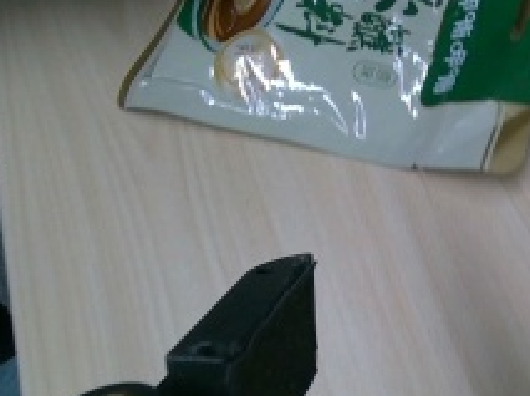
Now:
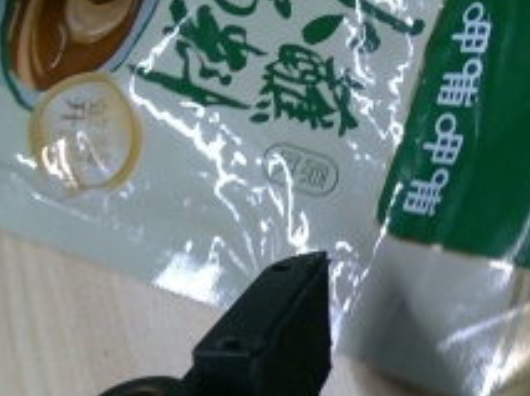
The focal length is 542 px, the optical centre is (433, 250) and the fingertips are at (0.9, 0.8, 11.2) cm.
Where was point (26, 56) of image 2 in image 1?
[212, 25]
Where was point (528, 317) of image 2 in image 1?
[504, 125]
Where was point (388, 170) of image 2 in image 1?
[426, 73]
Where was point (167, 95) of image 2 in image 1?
[298, 39]
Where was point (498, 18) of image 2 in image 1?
out of view
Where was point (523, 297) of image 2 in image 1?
[501, 116]
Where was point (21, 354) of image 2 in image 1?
[195, 210]
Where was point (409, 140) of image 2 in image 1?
[436, 58]
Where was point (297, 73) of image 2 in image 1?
[372, 26]
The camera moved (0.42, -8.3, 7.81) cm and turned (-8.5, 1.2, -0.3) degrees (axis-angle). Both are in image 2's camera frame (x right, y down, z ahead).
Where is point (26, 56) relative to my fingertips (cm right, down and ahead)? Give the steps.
Match in image 1: (212, 25)
Lens distortion: small
Corrected for the turn = (212, 25) rotated by (8.5, -1.2, 0.3) degrees = (182, -80)
Parallax in x = 182 - 26 = 156 px
Pixels from centre = 182 - 433 = -251 px
Depth = (focal length * move right - pixels from centre * move ahead) / parallax = (542 * 0.42 - (-251) * 7.81) / 156 = (227.64 - (-1960.31)) / 156 = 2187.95 / 156 = 14.0 cm
Right of the camera = (x - centre x) * depth / focal length = (26 - 433) * 14.0 / 542 = -10.5 cm
Down from the camera = (y - centre y) * depth / focal length = (56 - 250) * 14.0 / 542 = -5.0 cm
From the fingertips = (right, down, depth) - fingertips = (-10.5, -5.0, 14.0) - (0.9, 0.8, 11.2) = (-11.4, -5.8, 2.8) cm
Between the fingers? no
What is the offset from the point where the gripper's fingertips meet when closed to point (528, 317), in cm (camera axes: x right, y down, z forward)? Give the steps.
Match in image 1: (504, 125)
Lens distortion: small
Corrected for the turn = (504, 125) rotated by (8.5, -1.2, 0.3) degrees = (496, 37)
Parallax in y = 37 - 317 = -280 px
Pixels from centre = 37 - 250 = -213 px
Depth = (focal length * move down - pixels from centre * move ahead) / parallax = (542 * (-8.3) - (-213) * 7.81) / (-280) = (-4498.6 - (-1663.53)) / (-280) = -2835.07 / (-280) = 10.1 cm
Right of the camera = (x - centre x) * depth / focal length = (528 - 433) * 10.1 / 542 = 1.8 cm
Down from the camera = (y - centre y) * depth / focal length = (317 - 250) * 10.1 / 542 = 1.2 cm
From the fingertips = (right, down, depth) - fingertips = (1.8, 1.2, 10.1) - (0.9, 0.8, 11.2) = (0.9, 0.4, -1.1) cm
Between the fingers? yes
